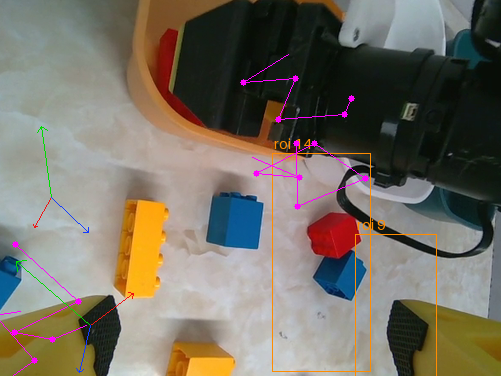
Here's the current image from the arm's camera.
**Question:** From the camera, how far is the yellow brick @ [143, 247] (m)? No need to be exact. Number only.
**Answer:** 0.22

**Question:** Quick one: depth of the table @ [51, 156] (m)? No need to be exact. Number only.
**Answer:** 0.22

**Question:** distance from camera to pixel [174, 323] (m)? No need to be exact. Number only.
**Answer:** 0.26

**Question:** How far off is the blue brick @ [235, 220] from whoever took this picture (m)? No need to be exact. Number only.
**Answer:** 0.26

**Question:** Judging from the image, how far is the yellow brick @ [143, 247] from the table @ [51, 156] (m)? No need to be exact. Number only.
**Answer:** 0.08

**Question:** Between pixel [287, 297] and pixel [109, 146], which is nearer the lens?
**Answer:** pixel [109, 146]

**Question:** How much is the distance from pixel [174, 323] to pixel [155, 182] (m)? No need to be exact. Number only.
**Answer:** 0.11

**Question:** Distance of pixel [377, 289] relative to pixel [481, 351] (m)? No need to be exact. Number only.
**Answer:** 0.38

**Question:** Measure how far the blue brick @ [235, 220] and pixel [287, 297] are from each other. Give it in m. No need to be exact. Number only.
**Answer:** 0.12

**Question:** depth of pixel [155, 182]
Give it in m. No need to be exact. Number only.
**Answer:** 0.26

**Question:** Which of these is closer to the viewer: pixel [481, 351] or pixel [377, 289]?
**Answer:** pixel [481, 351]

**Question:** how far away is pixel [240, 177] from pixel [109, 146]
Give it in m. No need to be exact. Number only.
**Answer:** 0.11

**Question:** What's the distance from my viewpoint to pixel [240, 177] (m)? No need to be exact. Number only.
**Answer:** 0.30

